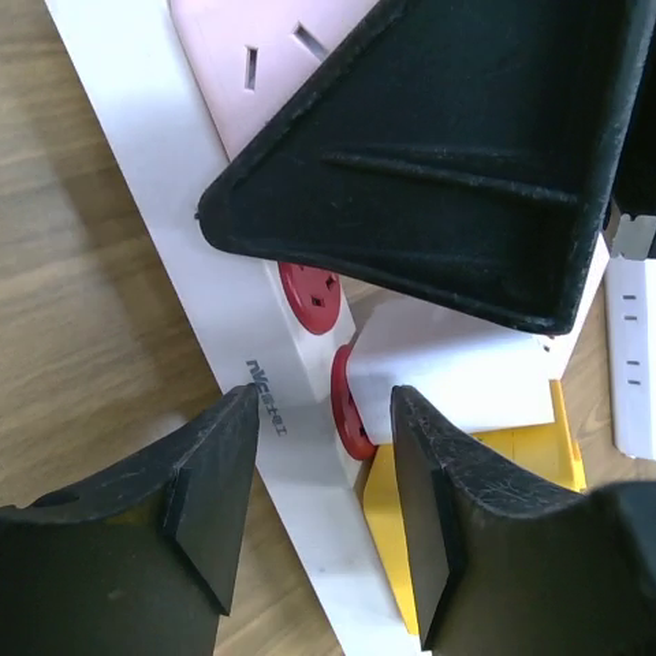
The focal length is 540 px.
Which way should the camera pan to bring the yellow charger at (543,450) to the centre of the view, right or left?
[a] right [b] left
a
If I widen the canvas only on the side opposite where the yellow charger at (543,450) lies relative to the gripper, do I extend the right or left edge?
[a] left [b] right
a
